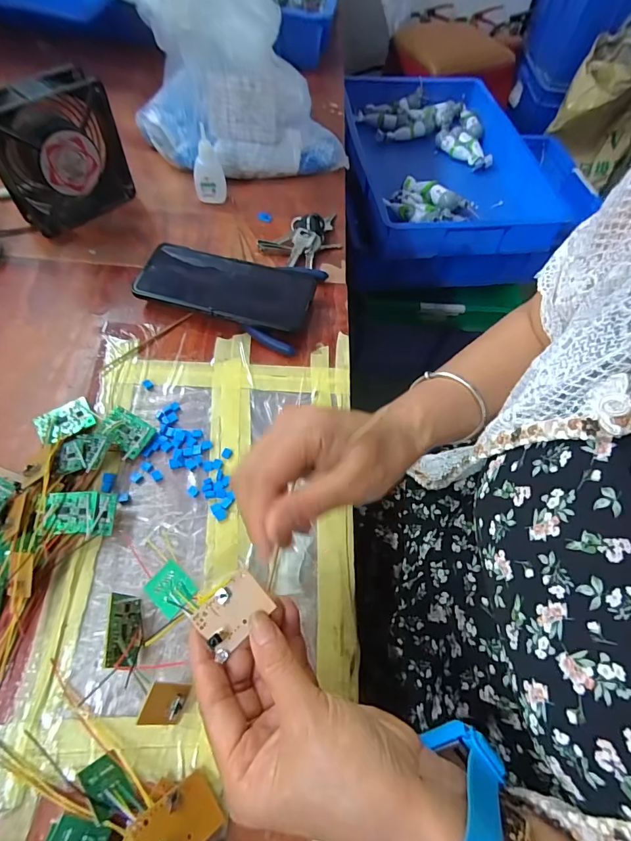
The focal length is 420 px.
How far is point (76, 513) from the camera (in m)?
0.311
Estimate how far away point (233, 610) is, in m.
0.237
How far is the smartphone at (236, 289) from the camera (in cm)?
43.1
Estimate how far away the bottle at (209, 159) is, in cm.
50.5
